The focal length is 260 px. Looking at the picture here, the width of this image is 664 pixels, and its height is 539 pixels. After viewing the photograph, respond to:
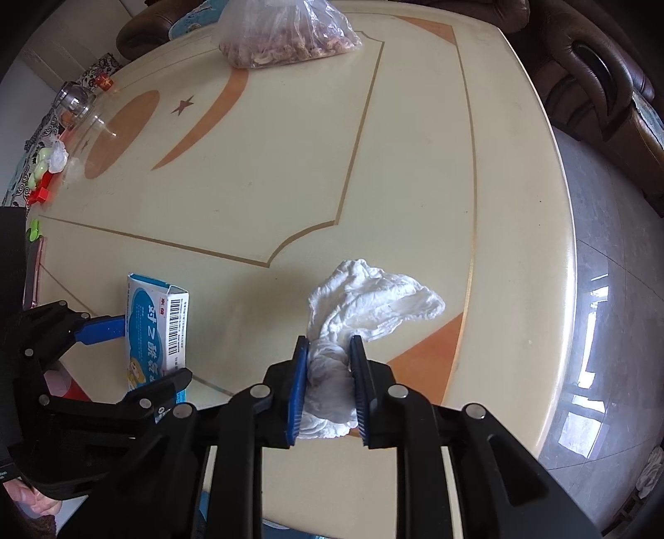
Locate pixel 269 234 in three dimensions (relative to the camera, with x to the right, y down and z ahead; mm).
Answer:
(-44, -34, 184)

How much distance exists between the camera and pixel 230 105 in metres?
0.223

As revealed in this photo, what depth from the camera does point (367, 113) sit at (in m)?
0.194

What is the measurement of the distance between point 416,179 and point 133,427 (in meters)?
0.237

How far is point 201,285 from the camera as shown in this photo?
0.607 ft

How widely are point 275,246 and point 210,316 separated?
0.074 meters

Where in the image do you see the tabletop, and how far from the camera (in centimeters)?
(290, 165), 19.3 centimeters

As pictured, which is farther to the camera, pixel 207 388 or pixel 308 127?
pixel 308 127

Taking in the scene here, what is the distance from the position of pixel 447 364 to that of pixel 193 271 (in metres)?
0.204

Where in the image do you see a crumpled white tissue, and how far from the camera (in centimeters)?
(365, 302), 12.0 centimeters

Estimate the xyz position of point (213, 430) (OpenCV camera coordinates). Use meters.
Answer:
(-0.034, 0.045, 0.061)

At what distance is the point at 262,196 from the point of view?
19.1cm

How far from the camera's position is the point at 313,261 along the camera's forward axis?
0.575ft

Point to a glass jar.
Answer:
(76, 101)

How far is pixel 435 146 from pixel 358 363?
0.184 metres

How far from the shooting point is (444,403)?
0.145 meters

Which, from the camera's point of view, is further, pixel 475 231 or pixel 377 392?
pixel 475 231

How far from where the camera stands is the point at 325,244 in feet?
0.579

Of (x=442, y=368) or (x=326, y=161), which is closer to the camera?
(x=442, y=368)

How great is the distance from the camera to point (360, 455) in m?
0.146
